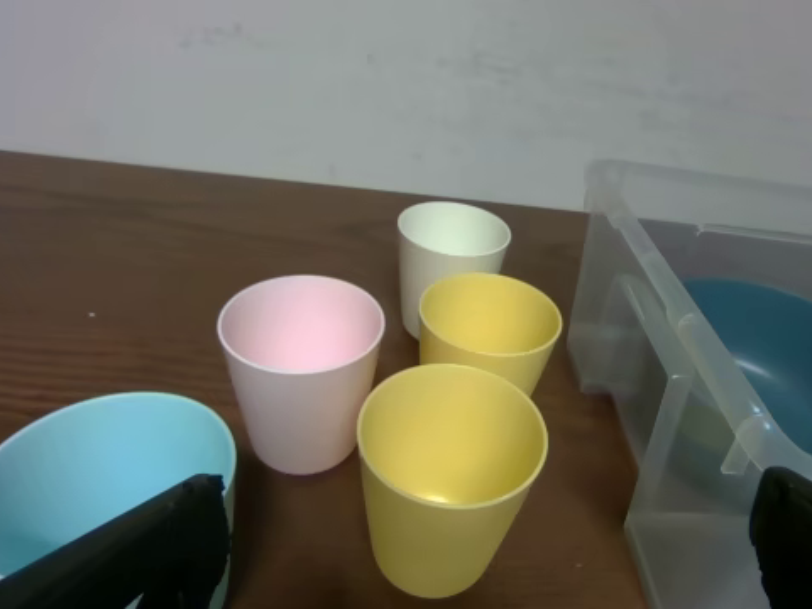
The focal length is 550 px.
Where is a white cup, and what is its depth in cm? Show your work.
Pixel: (454, 235)
Endpoints: (399, 270), (499, 267)
Span in pixels = √((499 - 399)² + (270 - 267)²) = 100 px
True span ≈ 6.7 cm
Distance = focal length × true span / span in pixels = 550 × 6.7 / 100 = 36.9 cm
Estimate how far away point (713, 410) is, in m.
0.193
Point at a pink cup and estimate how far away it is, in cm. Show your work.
Pixel: (300, 327)
Endpoints: (287, 278), (339, 460)
Span in pixels = √((339 - 287)² + (460 - 278)²) = 189 px
True span ≈ 9.7 cm
Distance = focal length × true span / span in pixels = 550 × 9.7 / 189 = 28.2 cm
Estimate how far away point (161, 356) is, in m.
0.340
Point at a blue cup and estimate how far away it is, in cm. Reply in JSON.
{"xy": [115, 447], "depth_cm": 20.8}
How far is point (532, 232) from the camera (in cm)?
56.5
